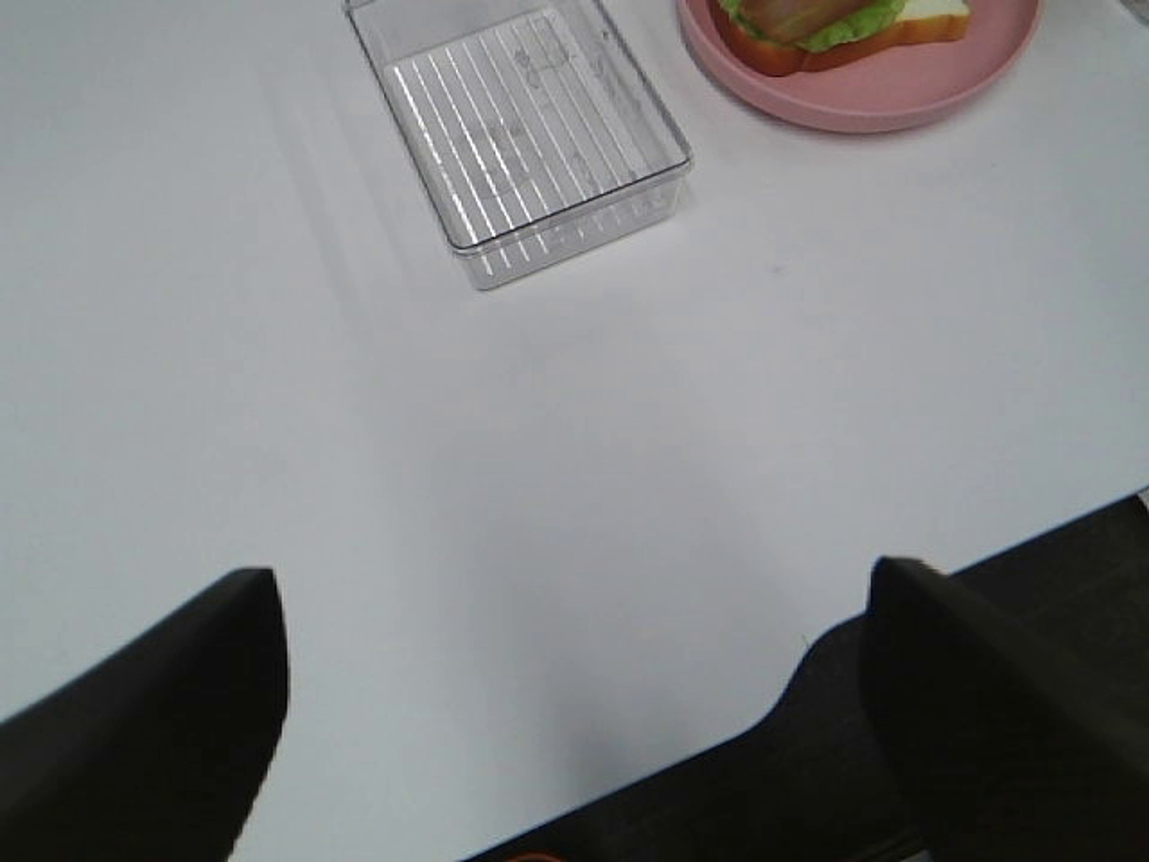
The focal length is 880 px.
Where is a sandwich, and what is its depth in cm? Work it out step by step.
Position in the image: (783, 36)
Edges: (722, 38), (961, 38)
Size in pixels = 961 - 722 = 239 px
True size ≈ 13.9 cm
Depth = focal length * true size / size in pixels = 880 * 13.9 / 239 = 51.2 cm
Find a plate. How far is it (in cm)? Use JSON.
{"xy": [903, 88], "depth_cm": 51.2}
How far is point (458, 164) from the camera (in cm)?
51.4
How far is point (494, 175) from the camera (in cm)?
50.9
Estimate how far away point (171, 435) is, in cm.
45.4
